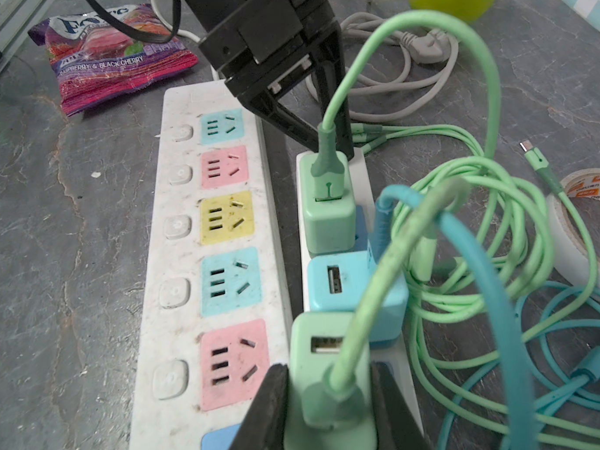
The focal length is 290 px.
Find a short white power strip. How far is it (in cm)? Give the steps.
Location: (215, 317)
Opposite edges: (145, 283), (288, 297)
Size in the image = sqrt((288 - 145)^2 + (297 - 283)^2) = 144 px
Real size ≈ 8.3 cm
Depth = focal length * real size / size in the image = 290 * 8.3 / 144 = 16.7 cm
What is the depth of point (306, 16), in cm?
15.4
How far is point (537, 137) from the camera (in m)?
0.27
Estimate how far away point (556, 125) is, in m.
0.27
